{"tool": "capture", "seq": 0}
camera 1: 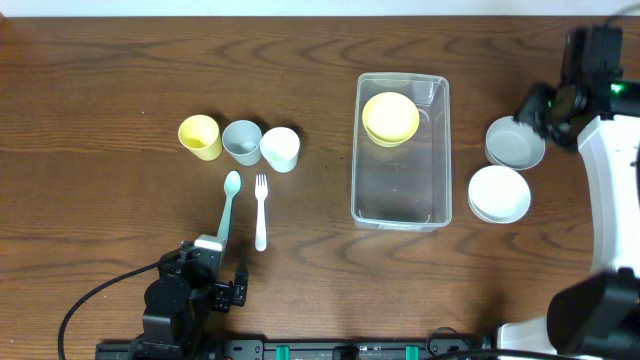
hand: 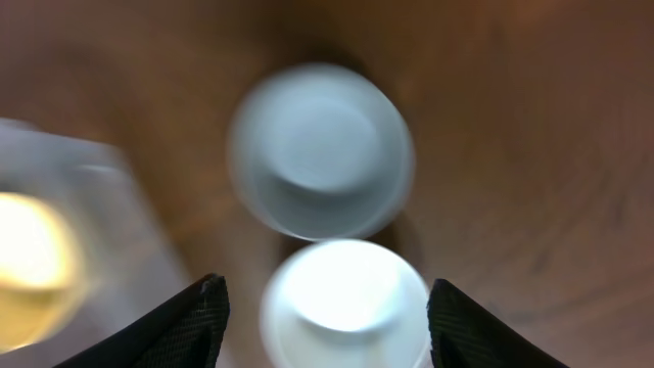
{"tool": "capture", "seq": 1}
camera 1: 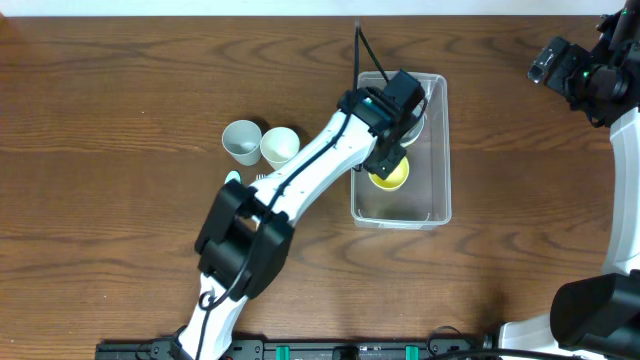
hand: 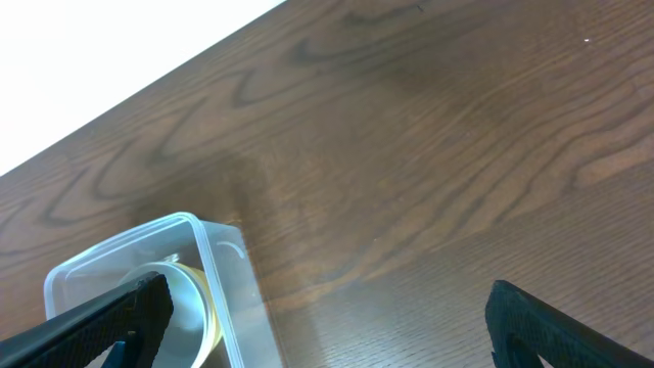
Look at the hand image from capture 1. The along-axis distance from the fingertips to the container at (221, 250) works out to 22.7 cm.
